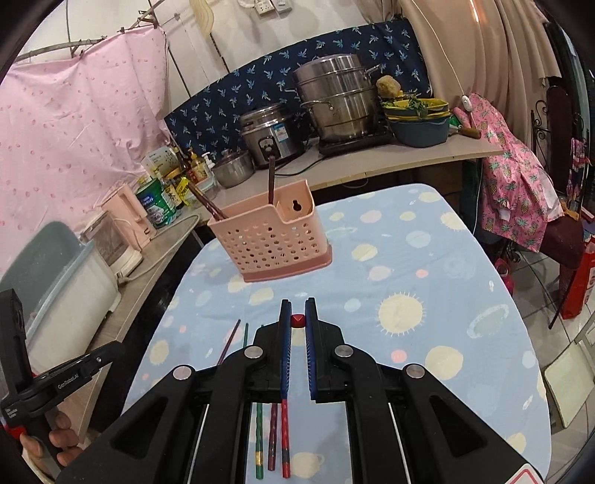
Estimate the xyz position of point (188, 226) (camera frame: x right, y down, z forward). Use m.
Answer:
(-0.360, -0.079, 0.692)

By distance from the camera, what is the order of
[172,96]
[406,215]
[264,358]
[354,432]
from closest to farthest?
1. [354,432]
2. [264,358]
3. [406,215]
4. [172,96]

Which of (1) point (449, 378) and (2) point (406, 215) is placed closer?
(1) point (449, 378)

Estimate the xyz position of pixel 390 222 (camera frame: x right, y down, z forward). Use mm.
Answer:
(185, -57, 440)

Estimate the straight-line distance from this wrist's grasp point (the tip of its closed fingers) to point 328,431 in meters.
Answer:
0.182

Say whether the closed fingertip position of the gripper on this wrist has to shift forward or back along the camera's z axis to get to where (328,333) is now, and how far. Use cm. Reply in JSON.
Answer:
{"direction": "back", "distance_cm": 4.0}

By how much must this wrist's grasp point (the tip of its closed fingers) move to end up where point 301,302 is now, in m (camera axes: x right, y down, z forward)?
(0.003, 0.046, 0.233)

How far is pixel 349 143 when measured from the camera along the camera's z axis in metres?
0.742

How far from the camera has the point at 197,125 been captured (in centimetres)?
109.1

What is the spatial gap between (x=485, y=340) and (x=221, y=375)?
292 mm

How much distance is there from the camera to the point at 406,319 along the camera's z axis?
27.0 centimetres

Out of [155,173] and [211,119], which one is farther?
[211,119]

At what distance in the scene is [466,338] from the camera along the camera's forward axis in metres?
0.211

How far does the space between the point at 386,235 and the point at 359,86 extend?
22.59 inches

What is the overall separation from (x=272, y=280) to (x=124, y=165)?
98.7cm

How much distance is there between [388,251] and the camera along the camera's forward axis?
1.245ft

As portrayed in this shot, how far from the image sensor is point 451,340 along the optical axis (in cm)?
22.0

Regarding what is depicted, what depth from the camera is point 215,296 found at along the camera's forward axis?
0.463 metres

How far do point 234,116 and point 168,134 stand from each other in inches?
17.81

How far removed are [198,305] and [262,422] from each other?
306 mm

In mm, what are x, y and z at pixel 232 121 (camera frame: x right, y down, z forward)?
(-357, -698, 1073)

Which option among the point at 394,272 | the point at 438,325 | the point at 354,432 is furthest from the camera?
the point at 394,272

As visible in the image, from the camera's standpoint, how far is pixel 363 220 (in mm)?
480

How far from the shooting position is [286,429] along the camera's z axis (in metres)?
0.211

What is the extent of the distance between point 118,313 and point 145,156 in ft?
3.016

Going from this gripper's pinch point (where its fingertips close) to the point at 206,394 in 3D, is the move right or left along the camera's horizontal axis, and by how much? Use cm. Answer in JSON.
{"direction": "left", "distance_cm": 3.1}

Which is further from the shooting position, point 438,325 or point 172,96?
point 172,96
